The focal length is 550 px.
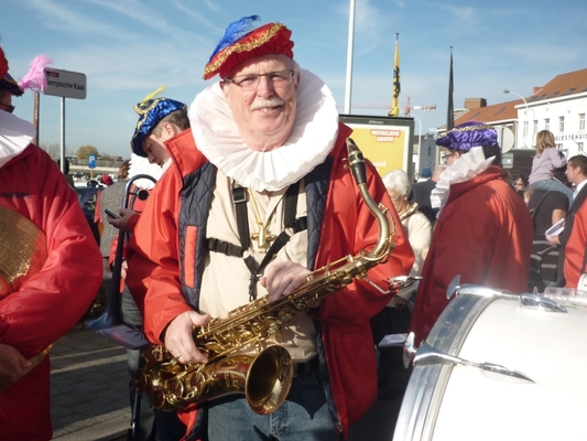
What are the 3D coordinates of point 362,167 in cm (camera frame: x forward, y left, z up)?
(230, -29, 22)

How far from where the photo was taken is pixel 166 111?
3845 mm

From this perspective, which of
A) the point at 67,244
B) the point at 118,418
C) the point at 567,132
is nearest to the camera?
the point at 67,244

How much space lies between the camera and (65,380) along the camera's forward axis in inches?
203

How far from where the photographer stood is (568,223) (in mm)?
4364

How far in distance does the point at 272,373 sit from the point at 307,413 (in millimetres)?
231

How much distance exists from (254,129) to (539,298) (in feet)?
4.39

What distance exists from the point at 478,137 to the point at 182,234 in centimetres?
246

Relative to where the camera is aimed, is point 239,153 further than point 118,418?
No

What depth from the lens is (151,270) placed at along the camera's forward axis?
2.43m

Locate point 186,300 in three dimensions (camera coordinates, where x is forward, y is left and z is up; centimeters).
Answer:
(240, 46, -35)

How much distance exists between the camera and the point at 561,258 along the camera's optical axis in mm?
4928

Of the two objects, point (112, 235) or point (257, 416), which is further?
point (112, 235)

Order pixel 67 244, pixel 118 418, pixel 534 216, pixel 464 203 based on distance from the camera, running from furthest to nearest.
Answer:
pixel 534 216 → pixel 118 418 → pixel 464 203 → pixel 67 244

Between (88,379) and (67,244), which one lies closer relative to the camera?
(67,244)

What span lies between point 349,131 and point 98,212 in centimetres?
305

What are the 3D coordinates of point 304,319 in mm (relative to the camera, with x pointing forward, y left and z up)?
(2369, -47, -421)

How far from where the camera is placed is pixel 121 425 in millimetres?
4375

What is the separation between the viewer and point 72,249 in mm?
2219

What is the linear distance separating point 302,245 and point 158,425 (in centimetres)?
163

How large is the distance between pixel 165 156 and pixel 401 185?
7.98 ft

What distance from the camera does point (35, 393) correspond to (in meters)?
2.30

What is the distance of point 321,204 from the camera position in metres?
2.31
